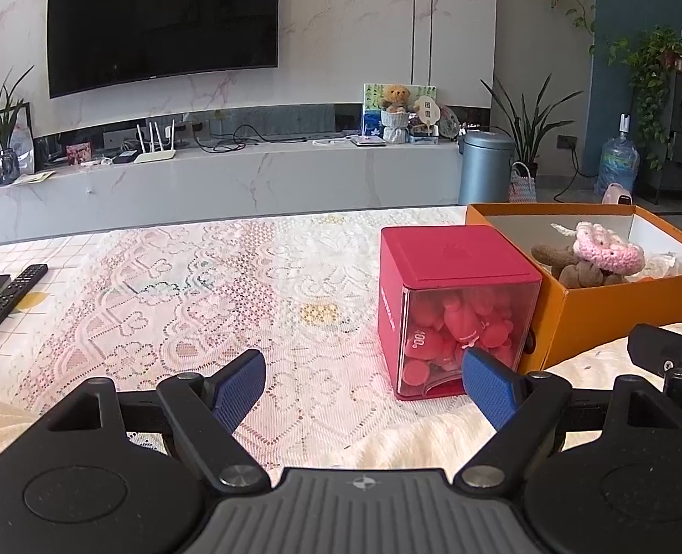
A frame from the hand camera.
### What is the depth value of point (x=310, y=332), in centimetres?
44.6 cm

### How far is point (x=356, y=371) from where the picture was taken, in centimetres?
39.1 cm

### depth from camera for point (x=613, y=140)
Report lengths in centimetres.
213.9 cm

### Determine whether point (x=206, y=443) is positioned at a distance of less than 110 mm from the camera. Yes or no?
yes

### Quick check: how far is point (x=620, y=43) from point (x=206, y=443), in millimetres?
2825 mm

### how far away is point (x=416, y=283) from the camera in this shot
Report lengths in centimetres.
30.5 cm

